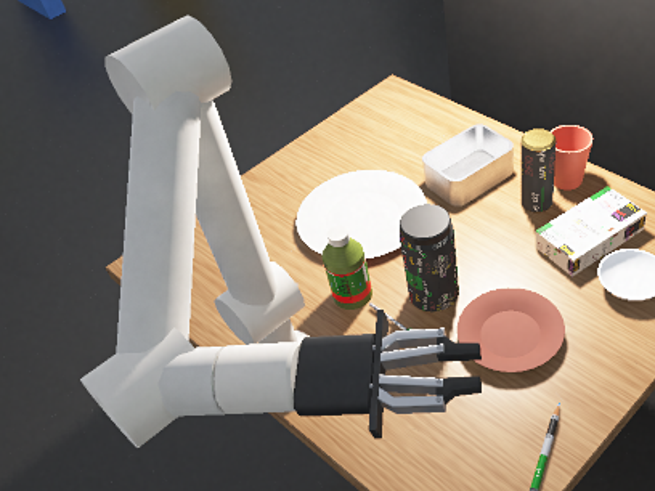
Compute the depth of the pen at (x=543, y=456) in camera coordinates. Use a full sentence.
The photo places the pen at (x=543, y=456) at a depth of 87.9 cm.
From the camera, how far is the plate at (x=512, y=329)? Use a full sentence.
Measured from the camera, the plate at (x=512, y=329) is 103.2 cm away.
Depth reading at the cup at (x=572, y=161)? Use a full sentence.
Relative to the camera, the cup at (x=572, y=161) sits at a depth of 116.5 cm.
what depth is point (x=431, y=219) at
Use a full sentence.
From the viewpoint of this photo, point (x=431, y=219) is 100.6 cm away.
Along the viewing direction, how far away is point (x=537, y=244)? Use a full sentence.
The depth of point (x=537, y=244) is 113.1 cm.
From this vantage point, how far off is point (x=87, y=138)? Use a full sentence.
Point (x=87, y=138) has a depth from the camera of 285.0 cm.
how much further is point (x=119, y=238) than point (x=565, y=345) from the cam
Use a full sentence.
Measured from the camera, point (x=119, y=238) sits behind point (x=565, y=345) by 142.7 cm.
